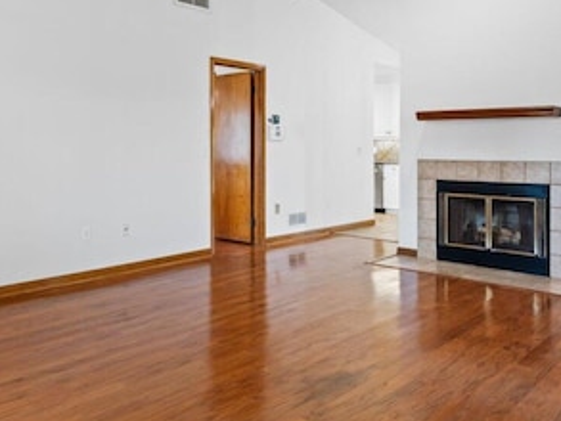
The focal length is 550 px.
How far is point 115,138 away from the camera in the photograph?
16.3 ft

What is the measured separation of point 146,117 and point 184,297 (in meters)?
1.87

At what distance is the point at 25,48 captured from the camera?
13.8ft

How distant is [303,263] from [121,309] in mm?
2238

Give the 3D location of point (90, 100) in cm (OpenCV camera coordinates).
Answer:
(-173, -100, 472)

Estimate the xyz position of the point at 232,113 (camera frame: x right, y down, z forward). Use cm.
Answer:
(-64, -125, 687)

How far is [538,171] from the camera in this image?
5278mm

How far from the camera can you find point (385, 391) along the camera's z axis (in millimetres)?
2859

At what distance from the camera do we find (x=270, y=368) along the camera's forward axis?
3078mm

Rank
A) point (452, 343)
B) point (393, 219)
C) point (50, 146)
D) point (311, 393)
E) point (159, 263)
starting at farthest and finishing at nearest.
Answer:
point (393, 219) → point (159, 263) → point (50, 146) → point (452, 343) → point (311, 393)

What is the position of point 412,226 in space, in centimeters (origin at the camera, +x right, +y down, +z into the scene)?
(136, 14, 608)

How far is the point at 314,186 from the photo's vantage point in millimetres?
7358

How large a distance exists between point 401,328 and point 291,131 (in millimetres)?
3643

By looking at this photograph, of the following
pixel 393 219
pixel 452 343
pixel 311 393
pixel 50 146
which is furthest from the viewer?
pixel 393 219

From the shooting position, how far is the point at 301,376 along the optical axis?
300 cm

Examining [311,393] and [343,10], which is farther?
[343,10]

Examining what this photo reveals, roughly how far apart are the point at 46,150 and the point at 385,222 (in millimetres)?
5736

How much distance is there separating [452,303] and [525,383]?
1.45 metres

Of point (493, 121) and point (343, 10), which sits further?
point (343, 10)

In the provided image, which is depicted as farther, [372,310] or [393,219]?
[393,219]

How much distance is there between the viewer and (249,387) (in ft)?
9.29

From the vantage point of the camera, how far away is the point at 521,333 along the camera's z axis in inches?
150

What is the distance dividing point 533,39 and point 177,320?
159 inches
